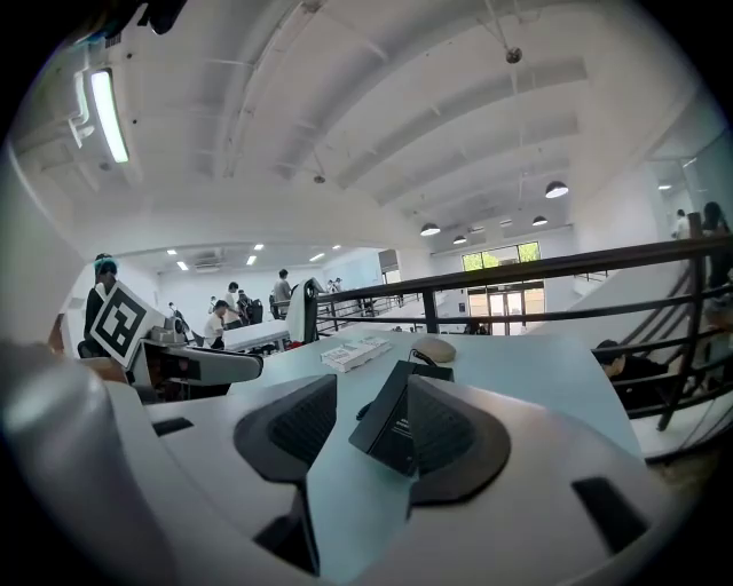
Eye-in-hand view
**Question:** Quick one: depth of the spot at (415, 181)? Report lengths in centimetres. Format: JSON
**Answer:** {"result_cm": 411}

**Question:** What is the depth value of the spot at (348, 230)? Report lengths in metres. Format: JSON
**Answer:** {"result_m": 4.36}

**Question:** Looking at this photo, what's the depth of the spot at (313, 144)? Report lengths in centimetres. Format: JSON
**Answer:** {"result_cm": 242}

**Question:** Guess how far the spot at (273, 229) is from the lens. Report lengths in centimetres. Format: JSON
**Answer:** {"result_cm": 314}

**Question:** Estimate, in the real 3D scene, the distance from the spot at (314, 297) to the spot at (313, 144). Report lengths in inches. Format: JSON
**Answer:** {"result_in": 114}

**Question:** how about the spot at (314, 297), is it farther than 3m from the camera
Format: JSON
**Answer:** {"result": false}

